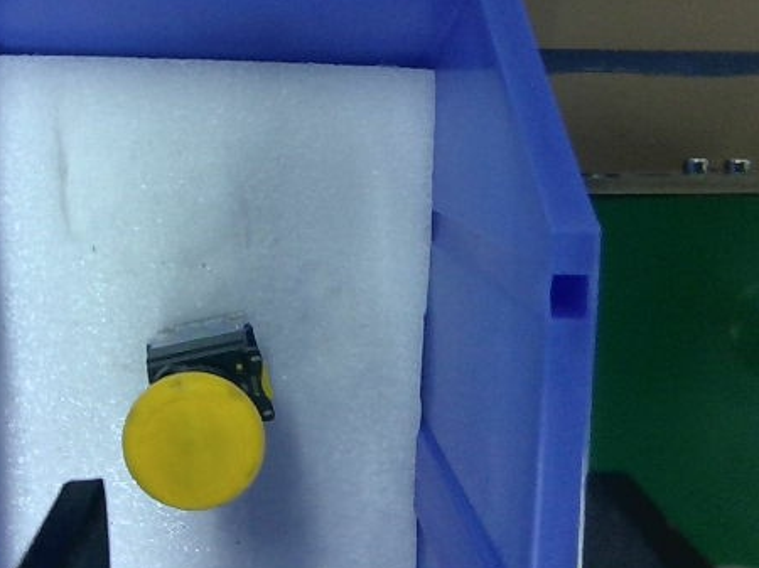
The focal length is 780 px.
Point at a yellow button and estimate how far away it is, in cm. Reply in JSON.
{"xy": [194, 428], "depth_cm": 20.9}
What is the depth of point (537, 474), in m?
0.18
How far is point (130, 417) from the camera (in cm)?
21.2
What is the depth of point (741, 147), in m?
0.32
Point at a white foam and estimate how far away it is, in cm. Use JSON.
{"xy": [142, 196], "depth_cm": 27.9}
